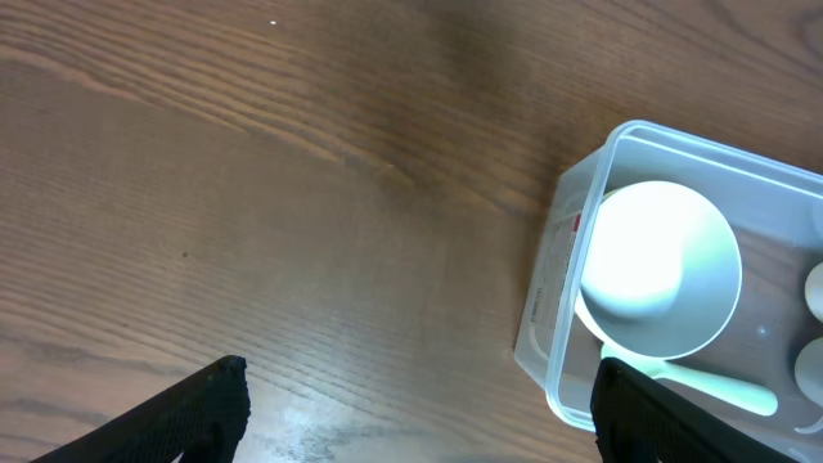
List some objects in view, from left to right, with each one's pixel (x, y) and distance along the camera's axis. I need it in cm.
white round object: [662, 277], 32.3 cm
mint green spoon: [756, 399], 33.1 cm
clear plastic bin: [774, 210], 31.4 cm

